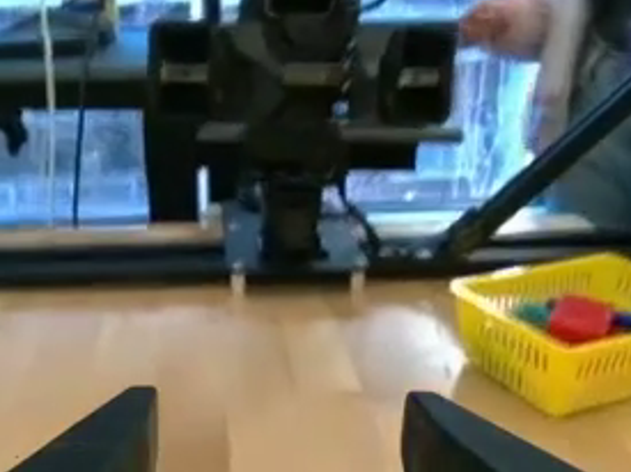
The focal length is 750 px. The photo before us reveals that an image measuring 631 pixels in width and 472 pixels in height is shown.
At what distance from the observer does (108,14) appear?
1.257m

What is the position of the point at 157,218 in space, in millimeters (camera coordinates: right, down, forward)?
(-233, -25, 1072)

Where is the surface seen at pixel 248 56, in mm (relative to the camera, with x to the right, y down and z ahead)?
(-39, -100, 423)

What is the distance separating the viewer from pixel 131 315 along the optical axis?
0.605 m

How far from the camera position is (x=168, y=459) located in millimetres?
420

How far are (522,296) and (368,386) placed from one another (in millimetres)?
144

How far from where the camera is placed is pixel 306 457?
431 millimetres

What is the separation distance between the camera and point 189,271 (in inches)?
26.19

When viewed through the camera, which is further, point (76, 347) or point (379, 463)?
point (76, 347)

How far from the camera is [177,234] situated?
29.94 inches

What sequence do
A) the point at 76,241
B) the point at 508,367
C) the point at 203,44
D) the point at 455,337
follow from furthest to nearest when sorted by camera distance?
the point at 76,241 → the point at 455,337 → the point at 508,367 → the point at 203,44

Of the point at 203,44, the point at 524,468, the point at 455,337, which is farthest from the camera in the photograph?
the point at 455,337

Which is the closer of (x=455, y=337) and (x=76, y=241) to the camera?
(x=455, y=337)

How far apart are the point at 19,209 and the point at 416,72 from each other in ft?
7.652

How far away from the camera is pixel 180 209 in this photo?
1079 millimetres

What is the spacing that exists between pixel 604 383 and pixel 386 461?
0.498 feet

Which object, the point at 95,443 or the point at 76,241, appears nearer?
the point at 95,443

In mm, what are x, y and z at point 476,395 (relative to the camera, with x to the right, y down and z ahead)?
(105, 107, 508)

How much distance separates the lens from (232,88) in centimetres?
45.0

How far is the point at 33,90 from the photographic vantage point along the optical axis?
41.15 inches

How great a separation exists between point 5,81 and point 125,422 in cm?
106.1

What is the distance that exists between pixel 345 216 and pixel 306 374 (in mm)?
256

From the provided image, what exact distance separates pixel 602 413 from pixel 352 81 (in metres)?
0.264
